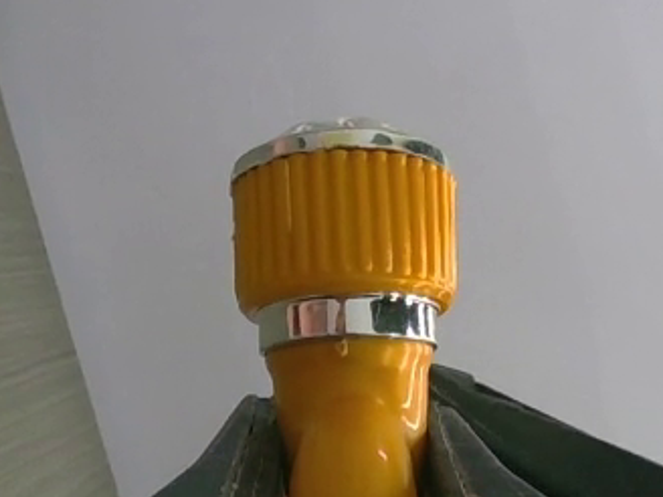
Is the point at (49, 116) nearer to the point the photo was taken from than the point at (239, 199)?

nope

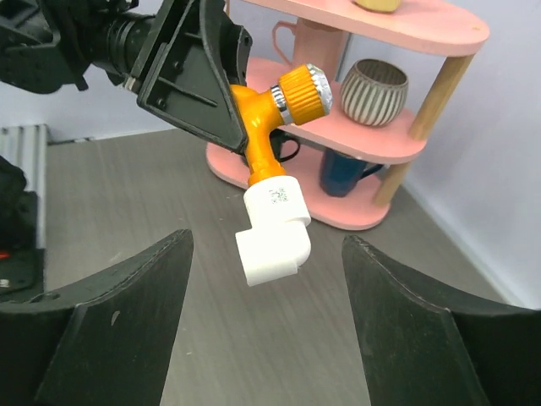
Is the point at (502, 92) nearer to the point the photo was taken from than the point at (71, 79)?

nope

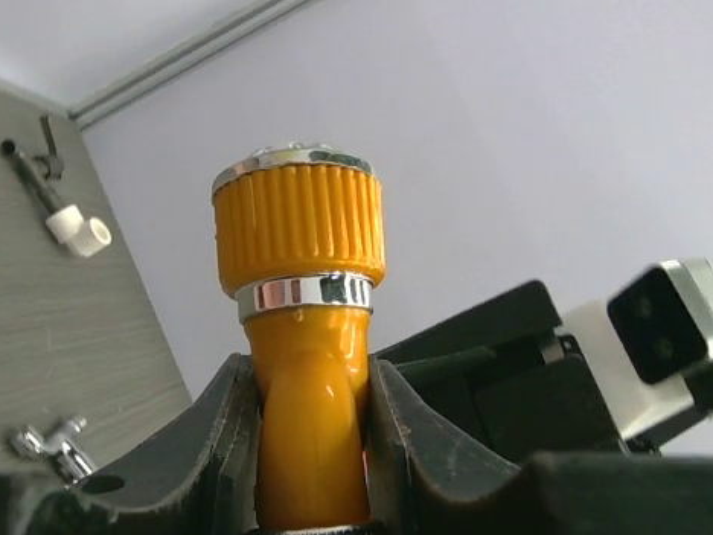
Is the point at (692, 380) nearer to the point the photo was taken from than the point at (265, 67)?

yep

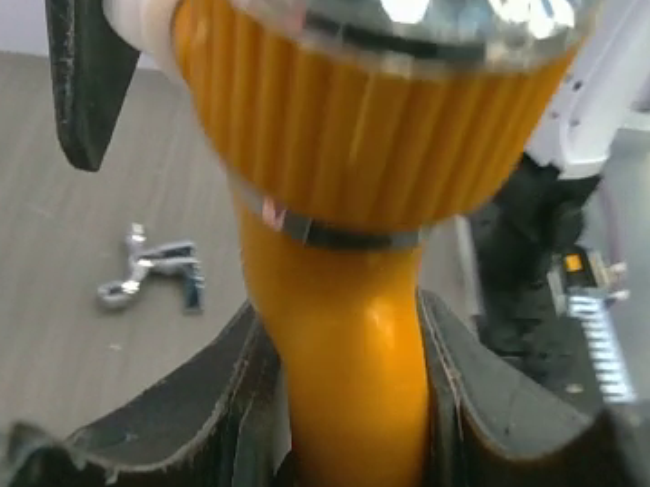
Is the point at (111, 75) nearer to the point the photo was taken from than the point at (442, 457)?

nope

